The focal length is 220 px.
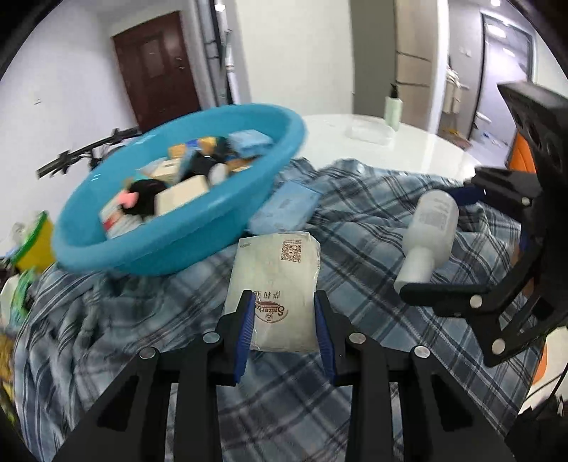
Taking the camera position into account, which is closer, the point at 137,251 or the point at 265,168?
the point at 137,251

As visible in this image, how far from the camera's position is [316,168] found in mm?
325

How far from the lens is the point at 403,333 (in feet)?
0.488

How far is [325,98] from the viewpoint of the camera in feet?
4.968

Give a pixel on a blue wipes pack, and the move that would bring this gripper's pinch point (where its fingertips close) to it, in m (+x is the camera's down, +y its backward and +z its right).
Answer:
(284,210), offset (-0.064, -0.085, 0.001)

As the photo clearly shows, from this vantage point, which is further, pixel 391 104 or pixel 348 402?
pixel 391 104

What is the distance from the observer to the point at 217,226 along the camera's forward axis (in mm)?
173

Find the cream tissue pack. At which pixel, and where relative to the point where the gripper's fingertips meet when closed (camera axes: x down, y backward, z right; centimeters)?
(279, 288), offset (-0.6, 0.4, -0.2)

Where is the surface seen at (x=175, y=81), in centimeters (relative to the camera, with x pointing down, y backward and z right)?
(-271.3, -264.9, -184.1)

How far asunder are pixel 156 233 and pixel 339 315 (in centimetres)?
11.1

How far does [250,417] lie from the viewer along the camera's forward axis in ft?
0.382

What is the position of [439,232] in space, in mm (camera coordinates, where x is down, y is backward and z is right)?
(-5, -120, 105)

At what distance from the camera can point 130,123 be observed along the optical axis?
7.783ft

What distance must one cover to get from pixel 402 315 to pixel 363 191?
0.525 feet

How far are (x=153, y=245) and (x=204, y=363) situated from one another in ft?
0.271

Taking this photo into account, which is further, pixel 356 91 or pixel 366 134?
pixel 356 91

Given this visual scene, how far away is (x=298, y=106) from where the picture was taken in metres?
1.485

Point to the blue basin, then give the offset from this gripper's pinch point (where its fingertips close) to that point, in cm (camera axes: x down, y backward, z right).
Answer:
(185,245), offset (-3.0, -3.4, -7.9)

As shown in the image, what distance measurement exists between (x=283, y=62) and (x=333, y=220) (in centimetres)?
154.7

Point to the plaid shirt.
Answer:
(284, 403)

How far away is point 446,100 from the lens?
57.26 inches
